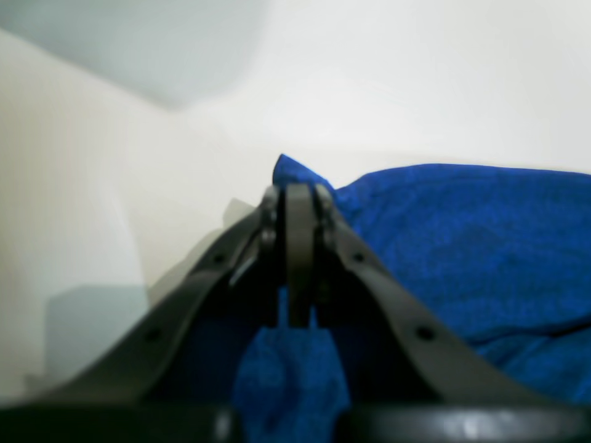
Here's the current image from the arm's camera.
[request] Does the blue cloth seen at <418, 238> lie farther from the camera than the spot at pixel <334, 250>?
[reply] yes
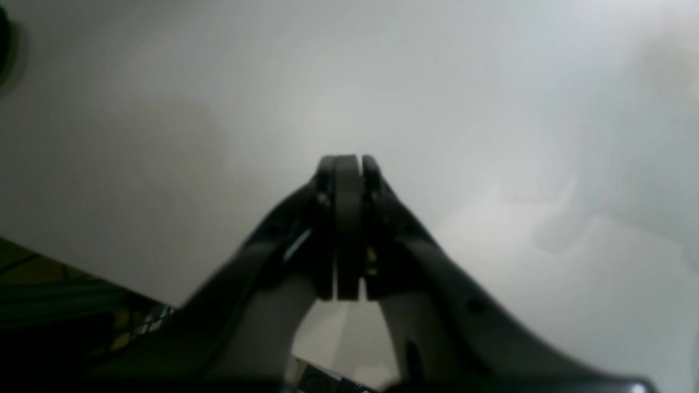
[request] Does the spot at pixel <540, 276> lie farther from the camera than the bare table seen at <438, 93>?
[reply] no
